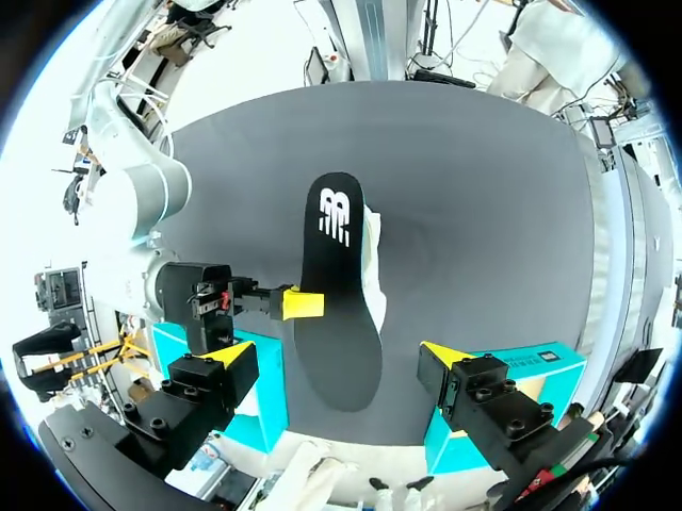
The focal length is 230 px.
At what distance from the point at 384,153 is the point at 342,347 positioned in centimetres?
40.2

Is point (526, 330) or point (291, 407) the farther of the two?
point (291, 407)

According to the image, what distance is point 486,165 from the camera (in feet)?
1.297

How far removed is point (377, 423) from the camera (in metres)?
0.477

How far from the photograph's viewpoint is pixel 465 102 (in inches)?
15.31

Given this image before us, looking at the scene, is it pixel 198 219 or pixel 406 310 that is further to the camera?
pixel 198 219

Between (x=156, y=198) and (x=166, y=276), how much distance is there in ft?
0.451

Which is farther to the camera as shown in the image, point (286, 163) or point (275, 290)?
point (286, 163)

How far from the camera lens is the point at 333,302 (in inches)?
8.44

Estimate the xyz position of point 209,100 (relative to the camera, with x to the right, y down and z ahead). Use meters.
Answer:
(-1.222, -1.515, 1.449)

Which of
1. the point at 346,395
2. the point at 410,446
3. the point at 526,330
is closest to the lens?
the point at 346,395

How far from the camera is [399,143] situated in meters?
0.432

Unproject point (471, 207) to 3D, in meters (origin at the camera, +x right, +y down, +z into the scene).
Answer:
(0.282, -0.116, 0.411)

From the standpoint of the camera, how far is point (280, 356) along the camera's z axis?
1.647 ft

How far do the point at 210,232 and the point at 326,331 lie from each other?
1.608 feet

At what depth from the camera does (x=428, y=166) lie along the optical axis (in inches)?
16.69

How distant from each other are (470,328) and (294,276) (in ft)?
1.358

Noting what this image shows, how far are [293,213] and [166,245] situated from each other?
482 mm

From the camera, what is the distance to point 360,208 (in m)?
0.212

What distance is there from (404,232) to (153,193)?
0.452 m

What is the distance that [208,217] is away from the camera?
53.9 centimetres

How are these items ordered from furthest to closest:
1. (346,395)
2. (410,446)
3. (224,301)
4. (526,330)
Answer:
(410,446) > (526,330) > (346,395) > (224,301)

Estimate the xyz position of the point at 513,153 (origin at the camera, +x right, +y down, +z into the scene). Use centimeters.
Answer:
(42.0, -26.0, 37.6)
